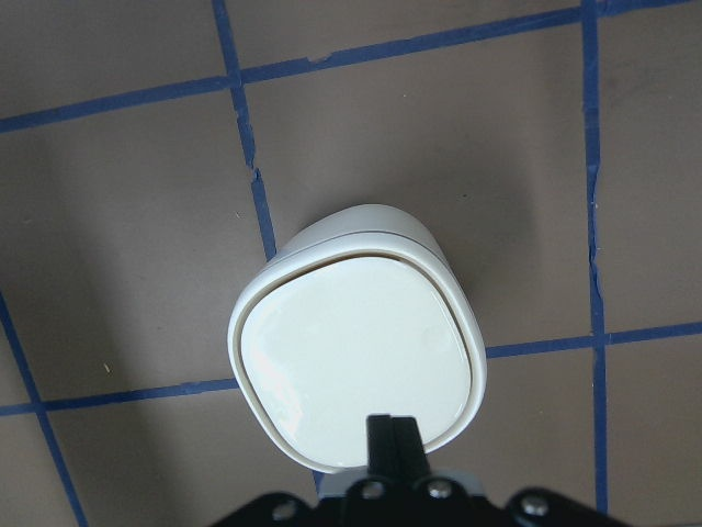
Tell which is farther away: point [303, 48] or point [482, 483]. point [482, 483]
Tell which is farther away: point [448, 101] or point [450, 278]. point [448, 101]
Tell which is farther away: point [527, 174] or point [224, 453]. point [224, 453]
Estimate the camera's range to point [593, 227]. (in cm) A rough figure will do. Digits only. 37
